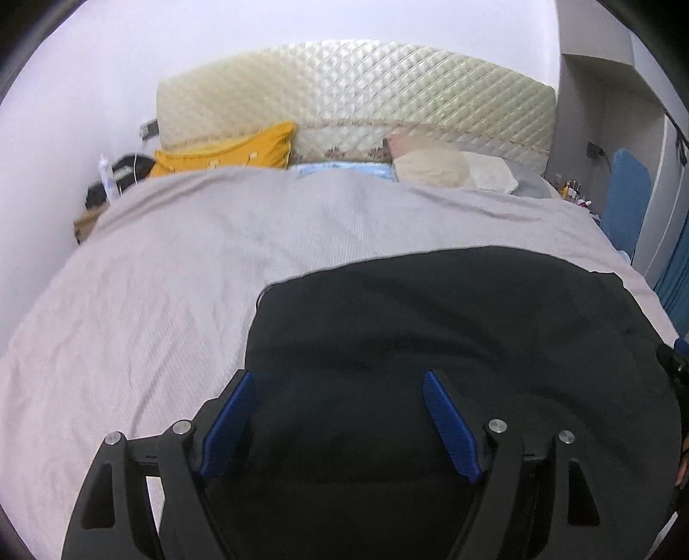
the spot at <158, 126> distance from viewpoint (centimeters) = 77.4
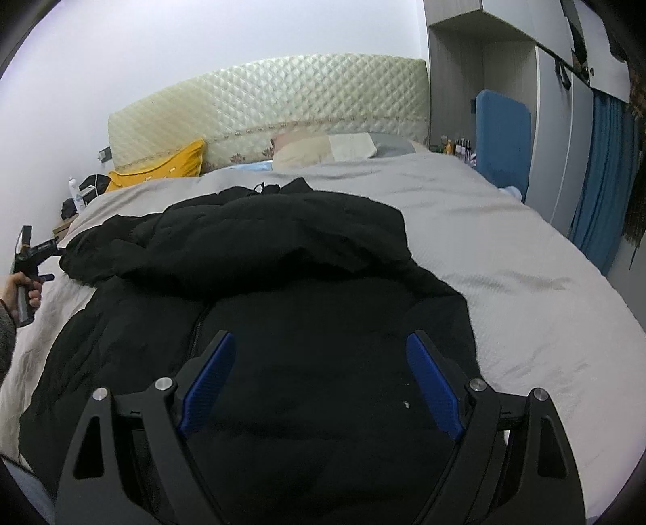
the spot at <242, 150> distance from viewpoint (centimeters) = 108.3
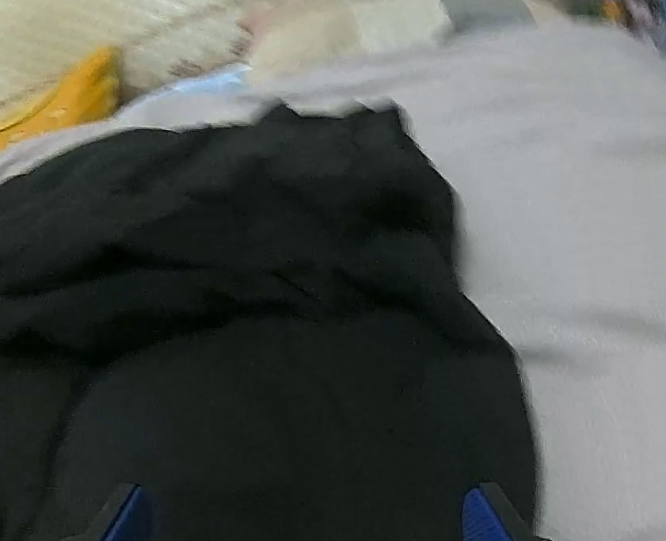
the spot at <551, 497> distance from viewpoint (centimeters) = 21.5
